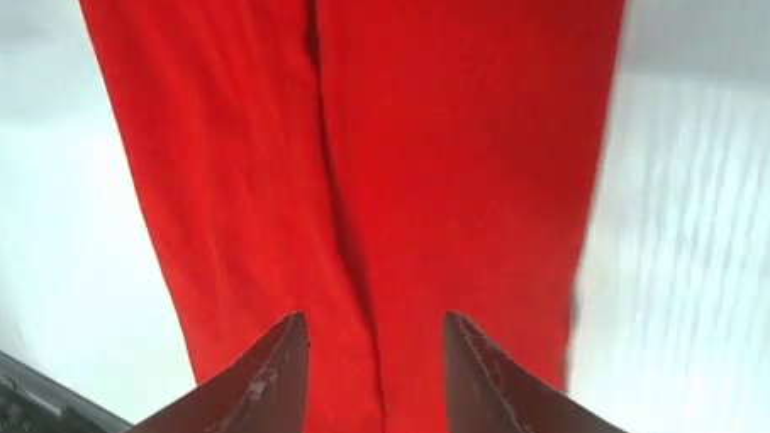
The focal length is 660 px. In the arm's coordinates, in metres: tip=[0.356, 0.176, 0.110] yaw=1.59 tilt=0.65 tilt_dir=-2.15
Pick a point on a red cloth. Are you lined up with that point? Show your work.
Red cloth: pixel (357, 33)
Going straight down, the gripper lands at: (526, 181)
Gap right in the image ≈ -0.062 m
Gap up in the image ≈ 0.041 m
Image right, in the arm's axes = (cos(yaw), sin(yaw)) = (cos(1.59), sin(1.59)) = (-0.019, 1.000)
Image up, in the arm's axes = (-sin(yaw), cos(yaw)) = (-1.000, -0.019)
Move = gap right · image right + gap up · image up = -0.062 · (-0.019, 1.000) + 0.041 · (-1.000, -0.019) = (-0.040, -0.063) m
Goal = tip + move = (0.356, 0.176) + (-0.040, -0.063) = (0.316, 0.113) m
Length of the move = √((-0.040)² + (-0.063)²) = 0.075 m
Lined up (within 0.02 m)? 0.075 ≥ 0.02, so no
